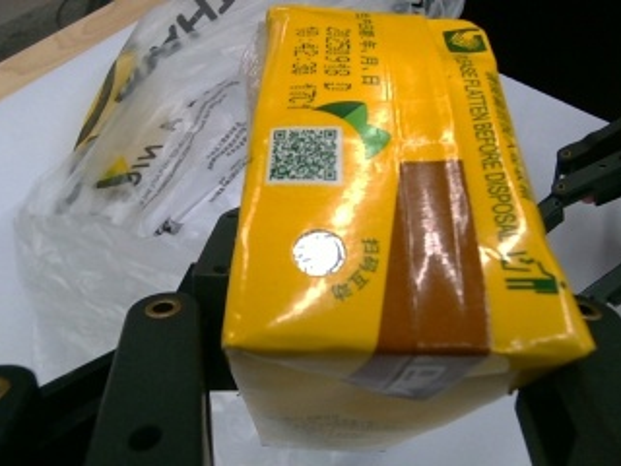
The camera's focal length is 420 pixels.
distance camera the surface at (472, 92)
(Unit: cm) ~8.3 centimeters
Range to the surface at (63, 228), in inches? ~7.3 inches
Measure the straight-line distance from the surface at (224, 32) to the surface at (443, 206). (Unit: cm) ~28.6 centimeters
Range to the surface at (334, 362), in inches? ~2.4 inches
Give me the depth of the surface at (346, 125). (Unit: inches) ~3.0 inches
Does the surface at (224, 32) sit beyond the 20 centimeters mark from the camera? yes
